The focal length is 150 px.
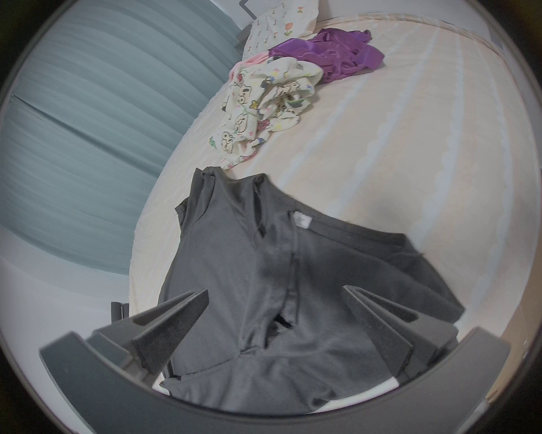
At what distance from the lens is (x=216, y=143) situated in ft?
0.92

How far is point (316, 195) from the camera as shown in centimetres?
15.6

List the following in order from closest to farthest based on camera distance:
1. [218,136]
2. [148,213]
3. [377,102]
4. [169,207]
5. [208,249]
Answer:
[377,102] → [208,249] → [218,136] → [169,207] → [148,213]

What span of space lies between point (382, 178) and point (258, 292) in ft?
0.57

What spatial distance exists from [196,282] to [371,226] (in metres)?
0.27

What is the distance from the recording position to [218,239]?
0.727 ft

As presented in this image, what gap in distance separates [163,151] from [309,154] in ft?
5.00

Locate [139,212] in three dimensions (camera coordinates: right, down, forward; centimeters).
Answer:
(-146.7, -5.8, 129.7)

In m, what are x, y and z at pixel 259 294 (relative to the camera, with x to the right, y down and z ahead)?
(-0.012, 0.083, 0.146)

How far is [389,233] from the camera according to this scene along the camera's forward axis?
0.10m

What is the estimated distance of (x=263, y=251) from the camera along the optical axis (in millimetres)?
155

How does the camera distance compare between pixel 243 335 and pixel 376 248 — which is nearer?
pixel 376 248

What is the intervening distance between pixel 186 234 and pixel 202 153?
0.921 feet

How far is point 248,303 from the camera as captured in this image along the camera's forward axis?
0.485ft

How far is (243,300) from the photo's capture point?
0.16 metres

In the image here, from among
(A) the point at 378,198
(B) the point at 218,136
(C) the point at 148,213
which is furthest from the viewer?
(C) the point at 148,213

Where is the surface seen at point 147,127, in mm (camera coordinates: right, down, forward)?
(-1082, -790, 915)

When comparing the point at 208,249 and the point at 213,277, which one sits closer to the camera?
the point at 213,277

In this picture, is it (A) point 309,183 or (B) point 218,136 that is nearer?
(A) point 309,183

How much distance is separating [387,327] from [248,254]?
6.09 inches

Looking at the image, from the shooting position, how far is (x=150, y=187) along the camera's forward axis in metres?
1.23

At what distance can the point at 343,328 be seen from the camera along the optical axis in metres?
0.09

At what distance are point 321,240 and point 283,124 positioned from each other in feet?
0.64
